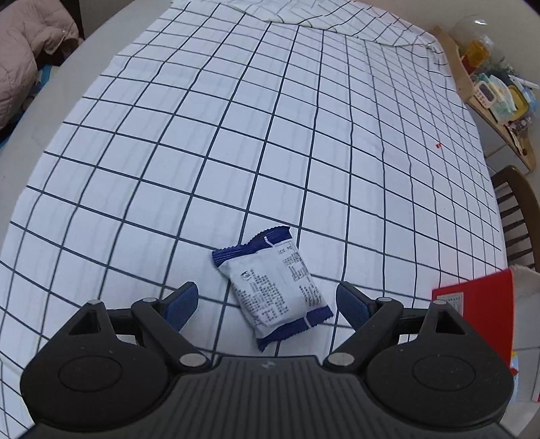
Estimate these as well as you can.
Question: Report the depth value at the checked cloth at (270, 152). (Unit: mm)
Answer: 237mm

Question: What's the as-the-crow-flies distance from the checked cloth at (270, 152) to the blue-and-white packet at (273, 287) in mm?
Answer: 129mm

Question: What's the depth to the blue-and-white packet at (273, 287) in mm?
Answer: 178mm

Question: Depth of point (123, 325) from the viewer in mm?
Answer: 85mm

